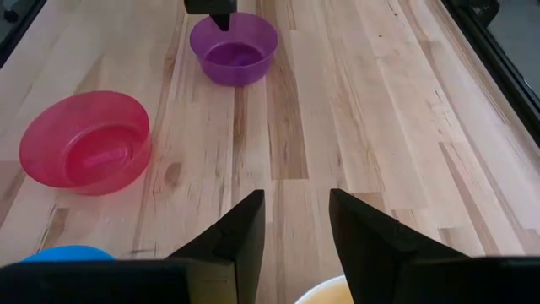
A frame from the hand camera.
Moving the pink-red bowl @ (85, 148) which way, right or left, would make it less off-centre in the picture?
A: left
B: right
B
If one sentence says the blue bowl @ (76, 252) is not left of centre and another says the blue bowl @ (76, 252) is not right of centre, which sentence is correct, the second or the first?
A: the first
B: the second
B
